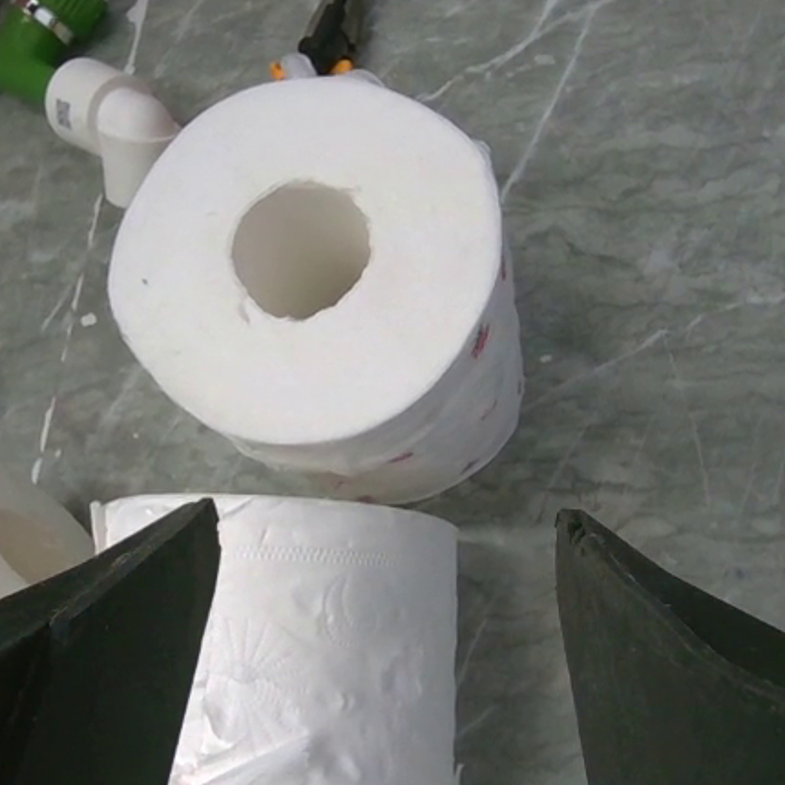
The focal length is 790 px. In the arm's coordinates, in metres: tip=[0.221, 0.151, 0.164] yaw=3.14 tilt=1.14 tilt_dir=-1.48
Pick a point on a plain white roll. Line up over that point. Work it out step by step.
Plain white roll: at (313, 774)
Where the gripper would land: (463, 569)
Error right in the picture ≈ -0.030 m
Error up in the picture ≈ -0.054 m
Picture right, in the arm's axes = (cos(yaw), sin(yaw)) = (cos(3.14), sin(3.14)) = (-1.000, 0.002)
Picture up, in the arm's axes = (-sin(yaw), cos(yaw)) = (-0.002, -1.000)
Move = error right * picture right + error up * picture up = -0.030 * (-1.000, 0.002) + (-0.054) * (-0.002, -1.000) = (0.030, 0.054) m
New position = tip + move = (0.221, 0.151) + (0.030, 0.054) = (0.251, 0.205) m
Length of the move = sqrt(0.030^2 + 0.054^2) = 0.062 m
Lined up before moving (within 0.02 m)? 0.062 >= 0.02, so no
